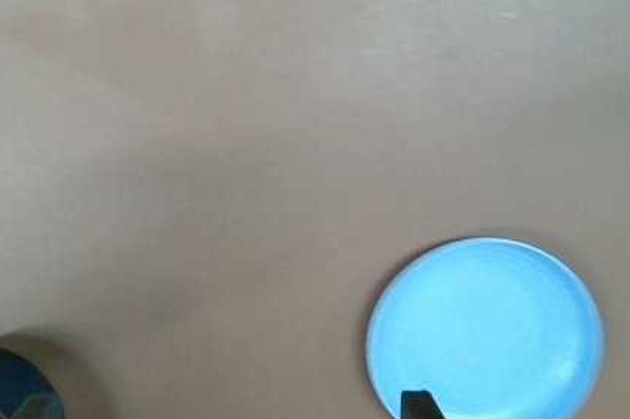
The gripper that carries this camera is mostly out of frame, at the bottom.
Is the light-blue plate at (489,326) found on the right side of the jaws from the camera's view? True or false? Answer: True
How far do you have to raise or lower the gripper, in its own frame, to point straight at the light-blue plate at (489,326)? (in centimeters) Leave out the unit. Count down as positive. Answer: 10.0
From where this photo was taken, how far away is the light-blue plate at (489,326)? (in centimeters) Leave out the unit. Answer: 50.9
